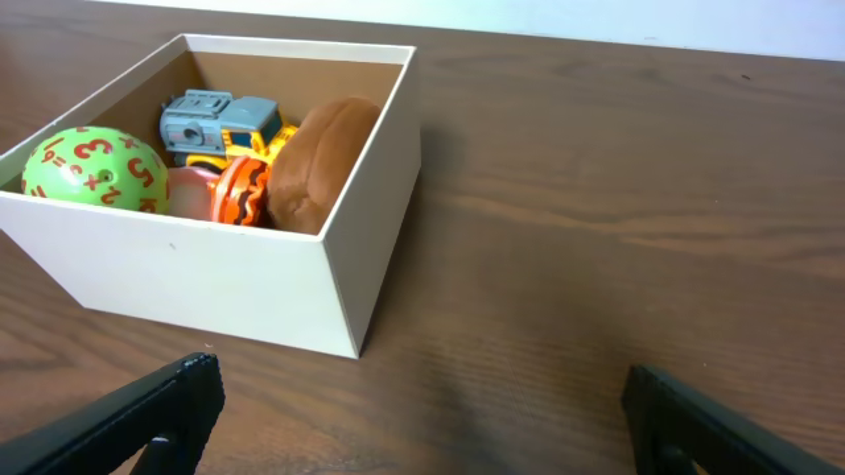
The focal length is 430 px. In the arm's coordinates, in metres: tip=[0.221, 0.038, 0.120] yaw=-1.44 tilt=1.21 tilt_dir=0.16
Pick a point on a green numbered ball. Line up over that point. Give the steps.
Green numbered ball: pixel (93, 165)
Going straight down, the gripper lands: below the picture
Gap right in the picture ≈ -0.169 m
Gap up in the picture ≈ 0.134 m
Picture right, in the arm's axes = (cos(yaw), sin(yaw)) = (cos(-1.44), sin(-1.44)) = (0.130, -0.991)
Picture up, in the arm's axes = (-sin(yaw), cos(yaw)) = (0.991, 0.130)
Move = gap right * picture right + gap up * picture up = -0.169 * (0.130, -0.991) + 0.134 * (0.991, 0.130) = (0.111, 0.185) m
Goal = tip + move = (0.221, 0.038) + (0.111, 0.185) = (0.332, 0.223) m
Length of the move = sqrt(0.111^2 + 0.185^2) = 0.216 m
Lined up before the move (within 0.02 m)? 0.216 >= 0.02, so no
